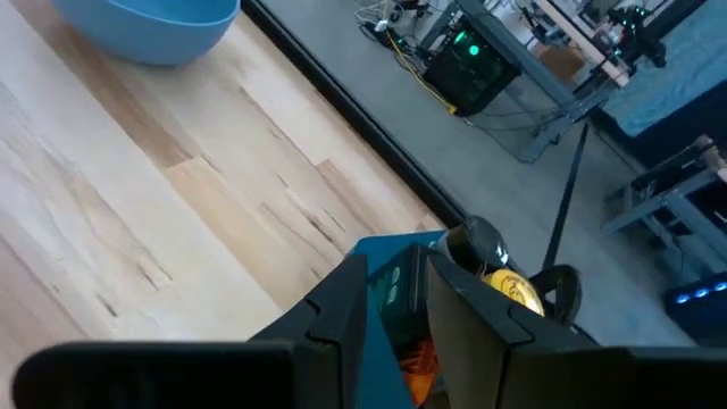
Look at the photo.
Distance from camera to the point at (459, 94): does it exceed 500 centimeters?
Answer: no
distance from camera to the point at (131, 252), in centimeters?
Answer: 24.0 centimeters
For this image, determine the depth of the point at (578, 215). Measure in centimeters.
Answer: 301.6 centimeters
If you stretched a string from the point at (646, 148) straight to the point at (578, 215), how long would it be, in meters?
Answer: 2.647 meters
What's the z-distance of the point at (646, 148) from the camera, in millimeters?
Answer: 4701 millimeters
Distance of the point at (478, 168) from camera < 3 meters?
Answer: yes
